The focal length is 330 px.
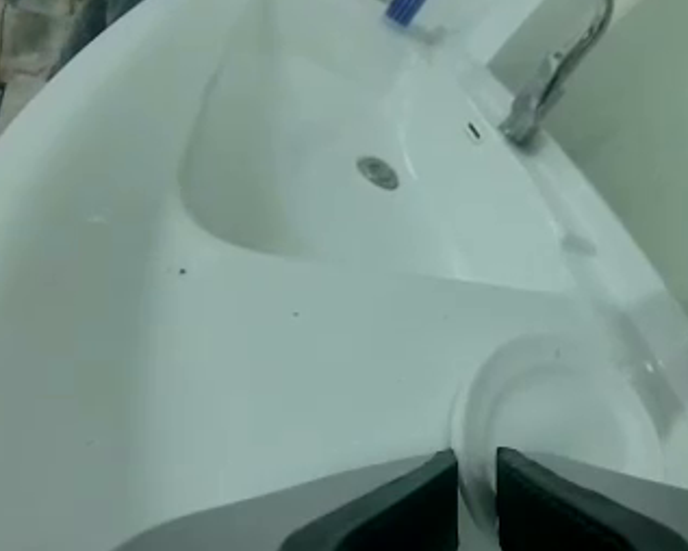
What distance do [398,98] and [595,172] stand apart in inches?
16.48

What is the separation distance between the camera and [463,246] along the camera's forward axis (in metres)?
0.400

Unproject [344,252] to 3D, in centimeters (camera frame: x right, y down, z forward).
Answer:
(0.0, -2.5, 37.5)

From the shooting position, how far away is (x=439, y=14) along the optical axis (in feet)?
2.441

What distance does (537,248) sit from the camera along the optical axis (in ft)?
1.032

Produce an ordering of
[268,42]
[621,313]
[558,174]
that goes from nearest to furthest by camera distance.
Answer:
[621,313] < [558,174] < [268,42]

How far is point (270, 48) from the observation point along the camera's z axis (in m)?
0.508

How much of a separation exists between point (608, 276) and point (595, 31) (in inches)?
13.92

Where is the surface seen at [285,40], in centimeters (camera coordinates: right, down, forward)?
(-12.7, -40.7, 53.7)

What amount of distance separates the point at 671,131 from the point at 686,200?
0.142m

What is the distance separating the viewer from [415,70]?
0.566m

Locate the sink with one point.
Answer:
[87,278]

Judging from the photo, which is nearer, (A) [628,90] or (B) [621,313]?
(B) [621,313]

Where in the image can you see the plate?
(558, 400)

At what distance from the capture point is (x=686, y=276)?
1.121ft

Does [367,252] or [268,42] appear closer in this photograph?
[367,252]

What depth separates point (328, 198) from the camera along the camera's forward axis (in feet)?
1.363

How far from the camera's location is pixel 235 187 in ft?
1.209

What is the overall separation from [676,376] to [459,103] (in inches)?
19.51
